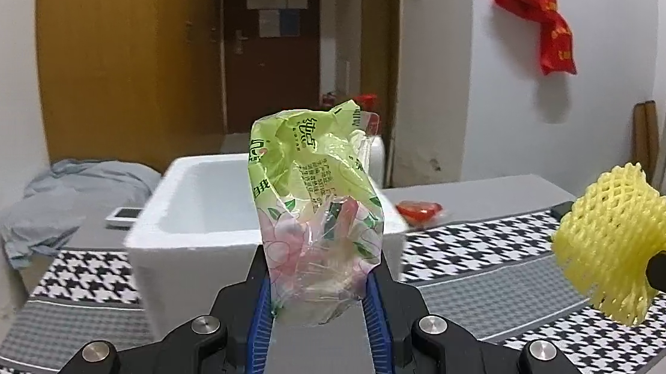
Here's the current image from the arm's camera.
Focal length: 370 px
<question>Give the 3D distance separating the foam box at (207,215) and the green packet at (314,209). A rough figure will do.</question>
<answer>Approximately 0.27m.</answer>
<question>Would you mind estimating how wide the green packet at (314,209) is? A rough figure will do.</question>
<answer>Approximately 0.04m.</answer>
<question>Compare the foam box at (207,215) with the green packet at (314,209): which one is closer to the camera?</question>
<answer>The green packet.</answer>
